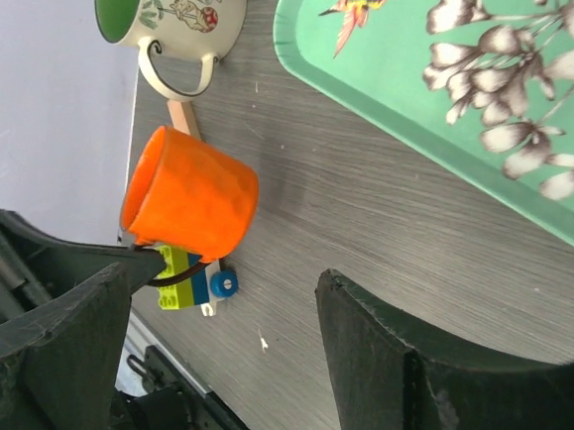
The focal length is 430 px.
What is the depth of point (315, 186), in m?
0.356
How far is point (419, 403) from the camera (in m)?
0.071
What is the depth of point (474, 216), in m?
0.262
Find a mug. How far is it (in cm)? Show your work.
Position in the image: (178, 20)
Edge pixels: (110, 42), (234, 42)
Apparent span = 234 - 110 = 124 px
Real span ≈ 11.7 cm
Distance = focal length · real span / apparent span = 430 · 11.7 / 124 = 40.6 cm
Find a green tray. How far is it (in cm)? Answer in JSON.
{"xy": [558, 170], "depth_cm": 22.4}
